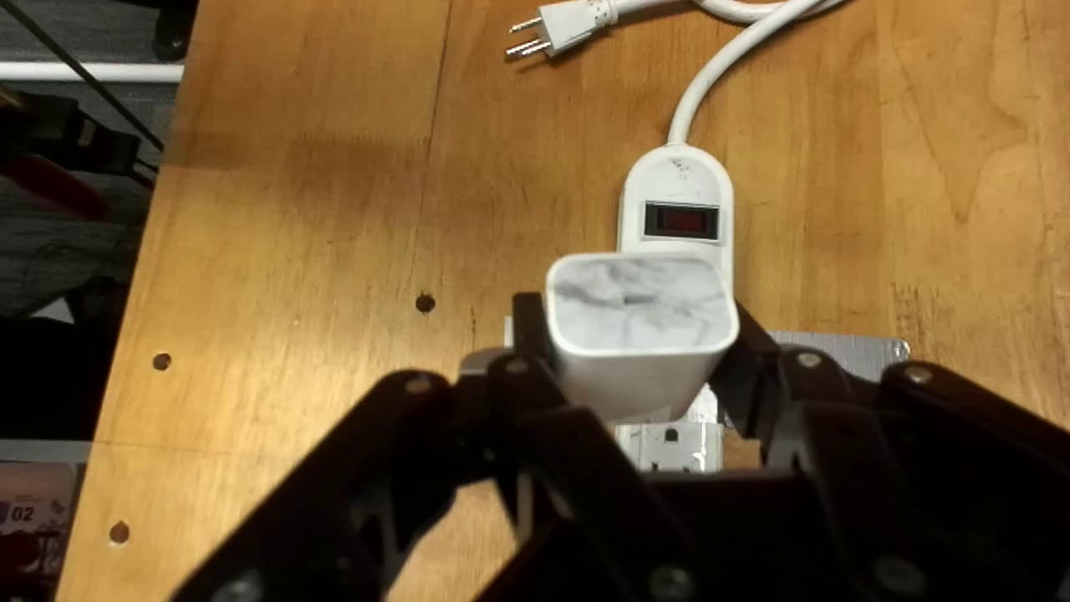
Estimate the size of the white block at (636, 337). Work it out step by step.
Actual span ≈ 4.3 cm
Endpoints: (550, 340), (737, 334)
Apparent span = √((737 − 550)² + (340 − 334)²) = 187 px
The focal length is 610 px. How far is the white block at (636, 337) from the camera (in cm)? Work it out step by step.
Depth = focal length × actual span ÷ apparent span = 610 × 4.3 ÷ 187 = 14.0 cm
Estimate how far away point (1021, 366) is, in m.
0.283
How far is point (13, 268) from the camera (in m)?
1.067
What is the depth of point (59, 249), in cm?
107.3
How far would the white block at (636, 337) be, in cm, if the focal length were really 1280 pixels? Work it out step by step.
Depth = focal length × actual span ÷ apparent span = 1280 × 4.3 ÷ 187 = 29.4 cm
